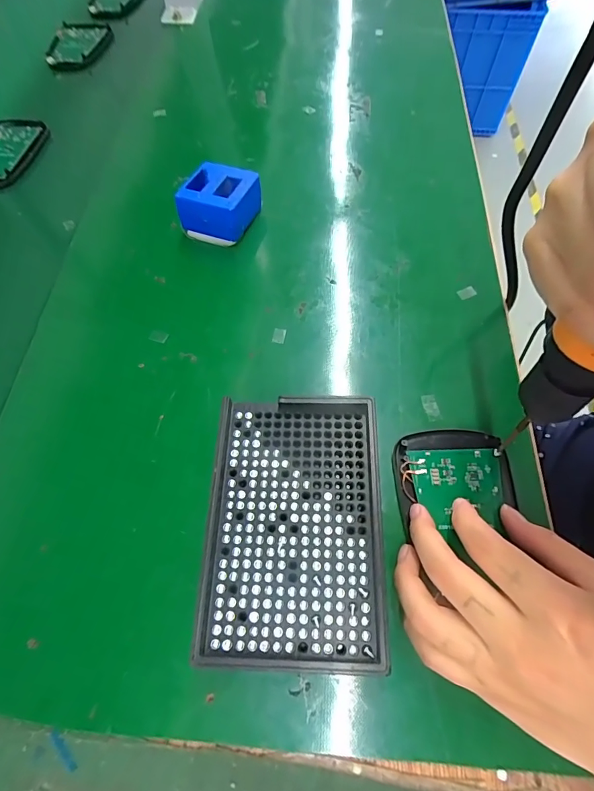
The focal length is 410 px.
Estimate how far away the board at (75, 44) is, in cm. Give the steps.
Opposite edges: (48, 47), (108, 47)
Physical size ~ 7.0 cm
Size in the image = 108 - 48 = 60 px
Distance from the camera = focal length * physical size / size in the image = 410 * 7.0 / 60 = 47.8 cm
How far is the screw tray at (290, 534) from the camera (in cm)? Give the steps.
Opposite edges: (290, 397), (290, 669)
Physical size ~ 14.8 cm
Size in the image = 669 - 397 = 272 px
Distance from the camera = focal length * physical size / size in the image = 410 * 14.8 / 272 = 22.3 cm
